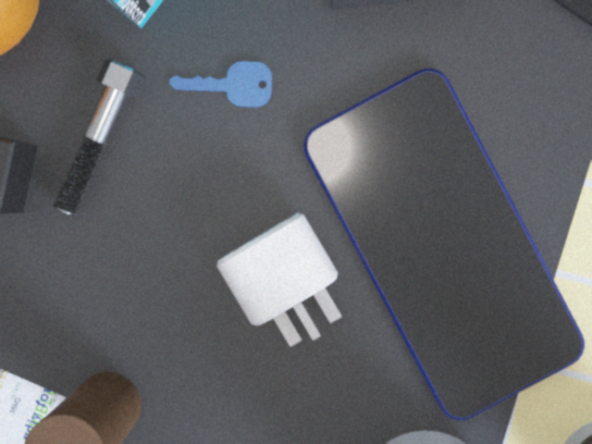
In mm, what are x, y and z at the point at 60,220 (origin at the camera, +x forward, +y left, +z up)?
(443, 113, 1)

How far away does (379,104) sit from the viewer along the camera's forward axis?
433mm

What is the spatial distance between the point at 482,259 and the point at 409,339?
0.168 feet

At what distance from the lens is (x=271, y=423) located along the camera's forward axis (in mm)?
446

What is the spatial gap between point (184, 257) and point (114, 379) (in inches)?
2.60

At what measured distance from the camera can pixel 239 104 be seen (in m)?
0.438

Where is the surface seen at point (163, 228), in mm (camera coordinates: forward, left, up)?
(443, 64, -3)

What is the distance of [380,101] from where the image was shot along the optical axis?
0.433 metres

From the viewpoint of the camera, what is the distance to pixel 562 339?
436 millimetres

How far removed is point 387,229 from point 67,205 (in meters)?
0.150

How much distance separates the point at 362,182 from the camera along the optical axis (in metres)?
0.434

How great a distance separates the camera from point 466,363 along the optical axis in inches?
17.19

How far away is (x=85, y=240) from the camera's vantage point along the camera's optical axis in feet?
1.456

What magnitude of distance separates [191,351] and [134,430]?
0.157 ft
